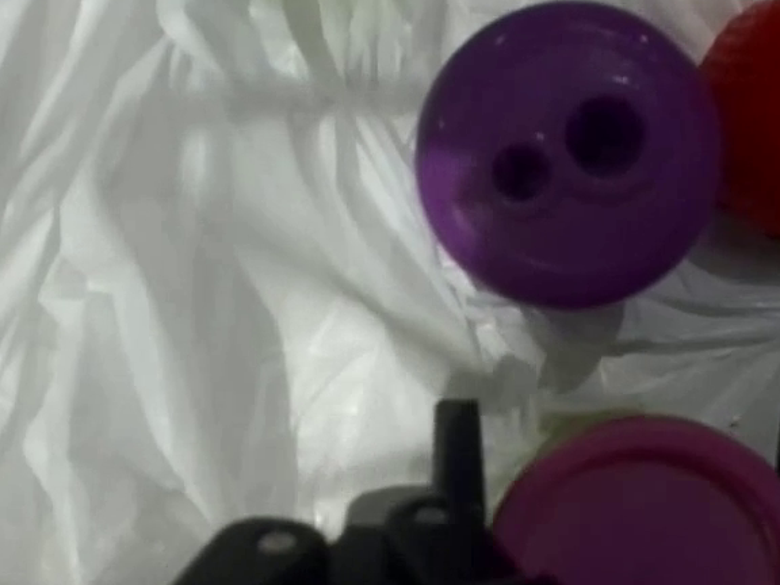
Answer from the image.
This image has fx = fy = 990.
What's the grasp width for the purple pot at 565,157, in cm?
I'd put it at 4.4cm.
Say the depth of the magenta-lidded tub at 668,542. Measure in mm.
Roughly 143mm from the viewpoint.
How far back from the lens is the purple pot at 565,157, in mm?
I'd estimate 141mm.
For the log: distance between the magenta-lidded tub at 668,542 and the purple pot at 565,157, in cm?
Estimated: 5.7cm.
